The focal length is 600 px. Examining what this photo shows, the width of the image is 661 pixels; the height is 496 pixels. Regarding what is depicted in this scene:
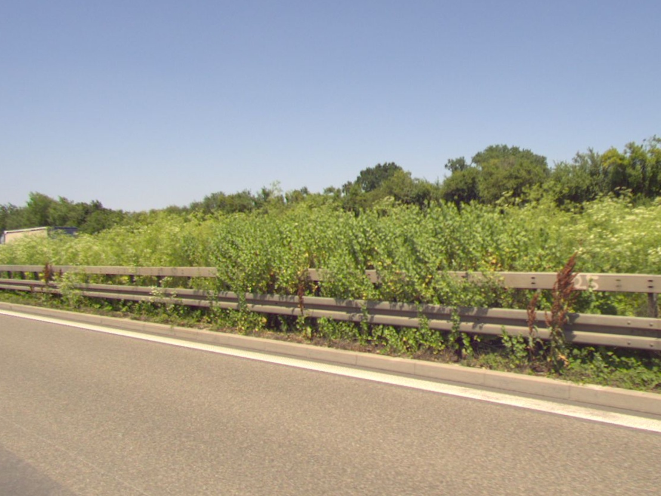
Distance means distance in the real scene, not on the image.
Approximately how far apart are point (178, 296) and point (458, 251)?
673 centimetres

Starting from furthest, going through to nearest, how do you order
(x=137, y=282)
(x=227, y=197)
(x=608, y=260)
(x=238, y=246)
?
(x=227, y=197) → (x=137, y=282) → (x=238, y=246) → (x=608, y=260)

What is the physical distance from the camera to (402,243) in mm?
8029

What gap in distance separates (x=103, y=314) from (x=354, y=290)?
8.31 metres

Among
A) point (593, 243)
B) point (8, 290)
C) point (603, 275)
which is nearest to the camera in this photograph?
point (603, 275)

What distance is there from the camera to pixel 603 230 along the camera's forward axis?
7.49 m

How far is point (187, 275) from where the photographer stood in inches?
486

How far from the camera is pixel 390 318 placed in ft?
26.2

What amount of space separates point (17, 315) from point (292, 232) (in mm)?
10059

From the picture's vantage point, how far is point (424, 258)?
7690mm

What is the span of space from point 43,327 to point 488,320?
10224 millimetres

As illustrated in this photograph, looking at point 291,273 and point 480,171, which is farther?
point 480,171

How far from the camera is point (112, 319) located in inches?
531

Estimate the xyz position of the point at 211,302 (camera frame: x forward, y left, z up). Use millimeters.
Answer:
(11466, 2165, -985)

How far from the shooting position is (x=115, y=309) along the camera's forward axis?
15006 millimetres

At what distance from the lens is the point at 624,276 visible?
5842mm

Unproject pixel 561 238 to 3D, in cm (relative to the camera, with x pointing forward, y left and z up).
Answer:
(707, -286, 11)

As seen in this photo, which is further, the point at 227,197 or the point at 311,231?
the point at 227,197

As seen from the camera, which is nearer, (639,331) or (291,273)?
(639,331)

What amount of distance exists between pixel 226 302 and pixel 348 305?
10.2ft

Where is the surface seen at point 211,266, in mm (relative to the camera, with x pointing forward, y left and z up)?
(11957, 2271, -340)

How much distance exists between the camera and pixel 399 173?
143ft

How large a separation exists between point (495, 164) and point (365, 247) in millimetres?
32601
